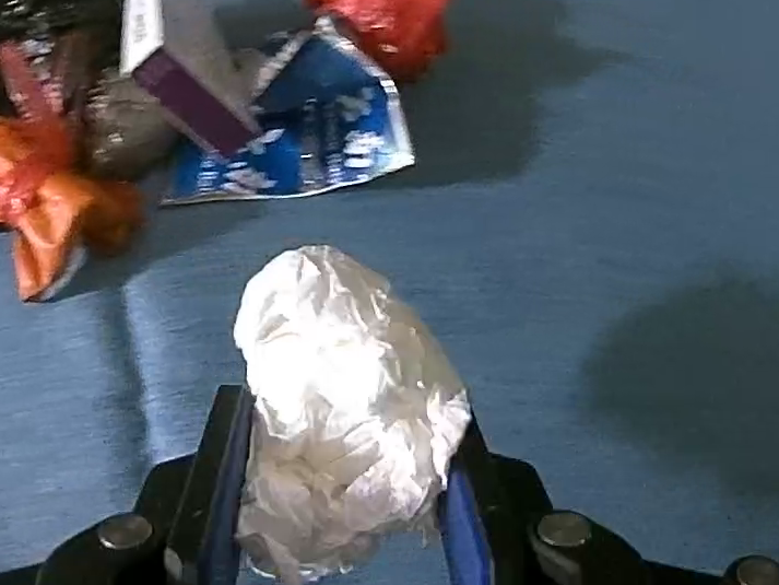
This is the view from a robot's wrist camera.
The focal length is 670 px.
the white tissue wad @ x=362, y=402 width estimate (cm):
3.5
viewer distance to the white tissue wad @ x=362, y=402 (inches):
4.0
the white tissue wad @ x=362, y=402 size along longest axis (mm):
53
